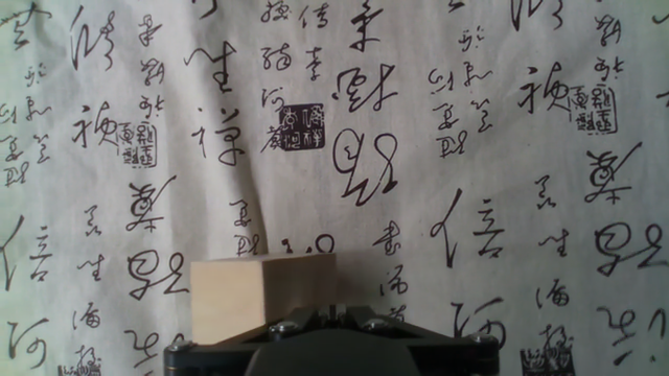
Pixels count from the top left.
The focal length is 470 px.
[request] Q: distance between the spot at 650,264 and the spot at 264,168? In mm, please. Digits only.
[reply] 255
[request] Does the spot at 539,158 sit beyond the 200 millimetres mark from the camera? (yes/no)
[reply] yes
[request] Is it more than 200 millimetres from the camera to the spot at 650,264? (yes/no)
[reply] yes
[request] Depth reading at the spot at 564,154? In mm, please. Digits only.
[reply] 306
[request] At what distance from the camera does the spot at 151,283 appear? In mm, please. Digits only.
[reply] 327
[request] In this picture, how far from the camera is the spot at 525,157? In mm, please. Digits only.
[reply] 308
